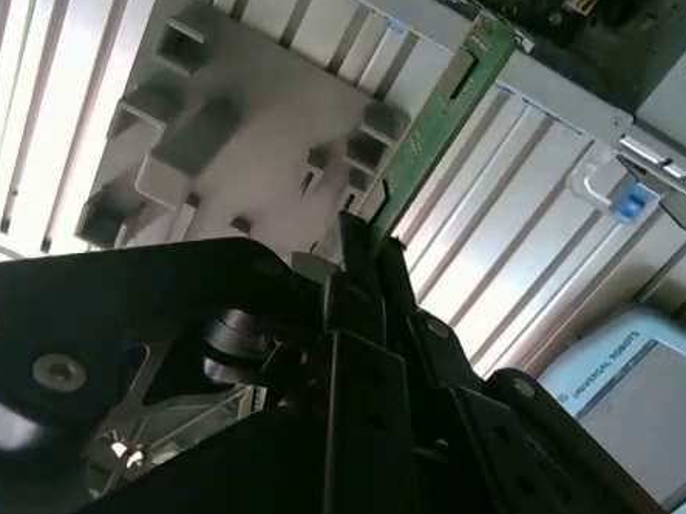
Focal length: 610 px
[request] What's the z-distance of point (329, 5) from the camera? Report lengths in cm.
[reply] 43.8
[request] How far back from the lens is point (96, 389)? Report lengths in cm.
[reply] 7.4
[request] If I'm looking through this camera, how far away is point (116, 266)? Report lengths in cm.
[reply] 9.6
[request] i need the depth for point (455, 324)
Report lengths in cm.
[reply] 55.6
